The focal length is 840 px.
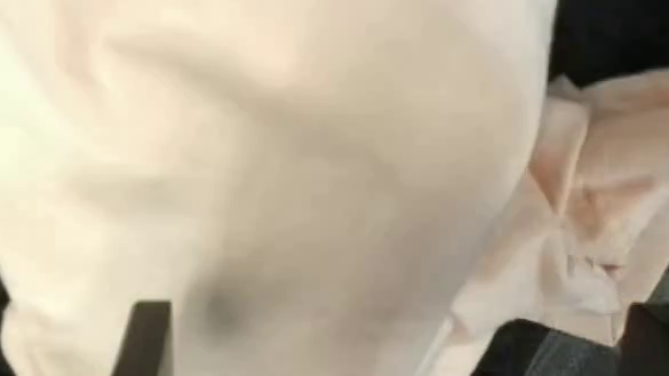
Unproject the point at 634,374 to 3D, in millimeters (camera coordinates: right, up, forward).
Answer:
(55, -35, 163)

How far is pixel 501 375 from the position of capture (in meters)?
0.288

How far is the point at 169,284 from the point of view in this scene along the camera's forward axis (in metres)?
0.176

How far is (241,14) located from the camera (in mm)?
161

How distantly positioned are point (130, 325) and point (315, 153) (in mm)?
51

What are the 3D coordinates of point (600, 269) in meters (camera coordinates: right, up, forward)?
(0.069, -0.022, 0.229)

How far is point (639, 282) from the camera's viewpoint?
0.768 ft

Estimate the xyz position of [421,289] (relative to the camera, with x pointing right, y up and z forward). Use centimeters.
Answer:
(1.8, -2.1, 17.9)

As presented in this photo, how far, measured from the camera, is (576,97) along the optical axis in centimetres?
23.0

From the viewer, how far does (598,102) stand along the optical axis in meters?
0.225

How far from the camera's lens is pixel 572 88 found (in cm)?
23.7

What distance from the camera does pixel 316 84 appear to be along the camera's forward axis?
0.164 metres

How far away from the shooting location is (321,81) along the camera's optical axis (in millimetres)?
164
